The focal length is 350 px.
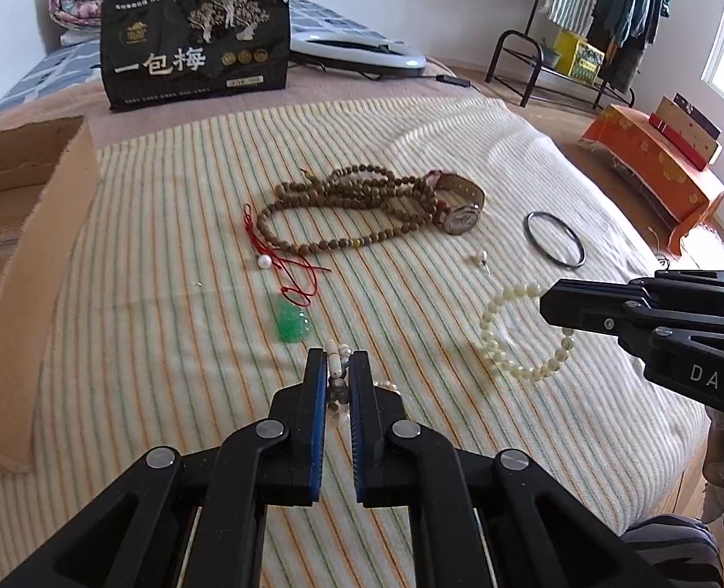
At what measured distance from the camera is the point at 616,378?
0.693 ft

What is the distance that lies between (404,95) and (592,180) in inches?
47.31

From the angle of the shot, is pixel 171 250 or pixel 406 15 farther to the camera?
pixel 406 15

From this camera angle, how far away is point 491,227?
282 mm

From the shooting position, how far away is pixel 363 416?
88 millimetres

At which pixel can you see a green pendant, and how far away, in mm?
[293, 323], 190 mm

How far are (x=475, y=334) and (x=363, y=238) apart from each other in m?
0.098

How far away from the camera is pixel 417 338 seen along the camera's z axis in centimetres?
20.4

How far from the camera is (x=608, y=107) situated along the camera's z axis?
3.839ft

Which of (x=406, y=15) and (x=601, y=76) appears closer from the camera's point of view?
(x=406, y=15)

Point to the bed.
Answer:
(151,311)

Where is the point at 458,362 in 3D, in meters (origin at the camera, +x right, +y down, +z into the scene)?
(0.057, 0.041, 0.200)

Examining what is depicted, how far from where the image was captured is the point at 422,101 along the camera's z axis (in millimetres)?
422

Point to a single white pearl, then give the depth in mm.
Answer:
(264, 261), 209 mm

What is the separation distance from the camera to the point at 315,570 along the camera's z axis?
120 mm

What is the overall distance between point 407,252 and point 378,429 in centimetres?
17.4

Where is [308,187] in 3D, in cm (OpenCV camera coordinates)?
(-4.1, -8.3, 26.2)

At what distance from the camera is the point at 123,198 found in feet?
0.730

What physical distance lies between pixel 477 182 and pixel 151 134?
12.83 inches

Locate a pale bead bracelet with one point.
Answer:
(515, 333)

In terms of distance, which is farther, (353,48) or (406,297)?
(353,48)
